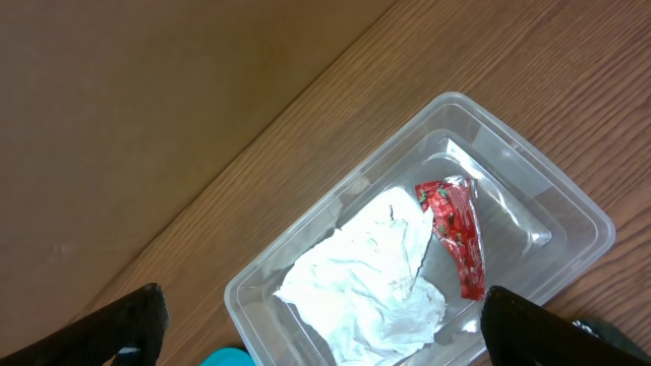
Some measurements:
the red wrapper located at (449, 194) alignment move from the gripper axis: right 0.139 m, down 0.096 m
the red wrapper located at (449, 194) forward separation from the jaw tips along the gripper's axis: 0.259 m
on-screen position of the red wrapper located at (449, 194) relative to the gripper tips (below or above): above
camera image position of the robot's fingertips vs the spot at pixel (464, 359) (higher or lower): higher
